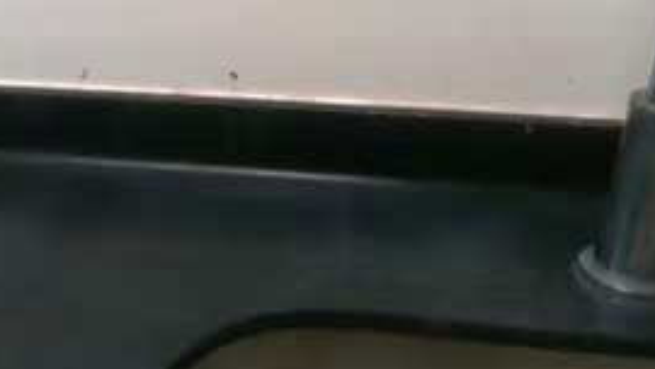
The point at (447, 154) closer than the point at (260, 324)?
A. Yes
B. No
B.
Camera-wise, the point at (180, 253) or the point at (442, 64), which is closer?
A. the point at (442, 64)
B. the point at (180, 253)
B.
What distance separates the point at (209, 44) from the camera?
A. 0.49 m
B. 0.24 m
A.
